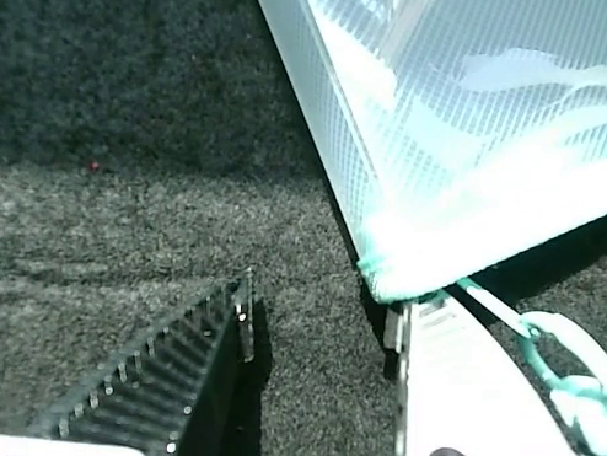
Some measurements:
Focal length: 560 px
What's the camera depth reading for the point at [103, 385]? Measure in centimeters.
Somewhere near 9.1 centimetres.
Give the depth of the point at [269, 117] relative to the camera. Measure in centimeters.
Its depth is about 13.0 centimetres.
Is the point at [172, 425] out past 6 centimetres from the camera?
Yes
